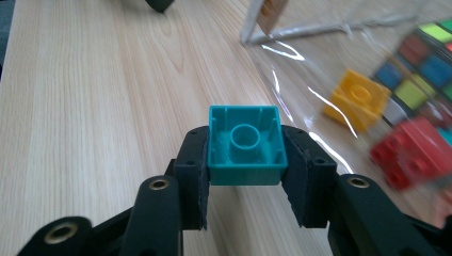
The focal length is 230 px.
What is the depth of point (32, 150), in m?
0.138
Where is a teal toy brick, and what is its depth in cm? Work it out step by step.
Position in the image: (246, 158)
Edge pixels: (247, 107), (247, 185)
Apparent size = 185 - 107 = 78 px
Actual size ~ 3.0 cm
Distance = focal length * actual size / apparent size = 230 * 3.0 / 78 = 8.8 cm
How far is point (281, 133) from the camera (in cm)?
9.0
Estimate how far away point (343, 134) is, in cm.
16.0
